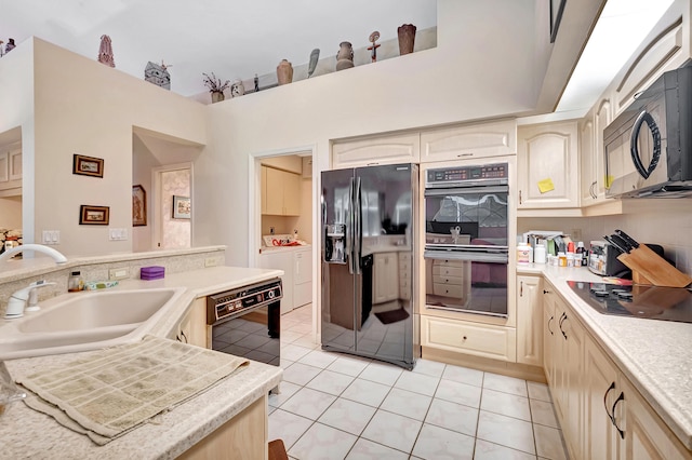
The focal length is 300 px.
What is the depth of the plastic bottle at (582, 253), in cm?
255.5
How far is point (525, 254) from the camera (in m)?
2.61
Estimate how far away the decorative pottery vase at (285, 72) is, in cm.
335.7
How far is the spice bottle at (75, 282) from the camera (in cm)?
161.2
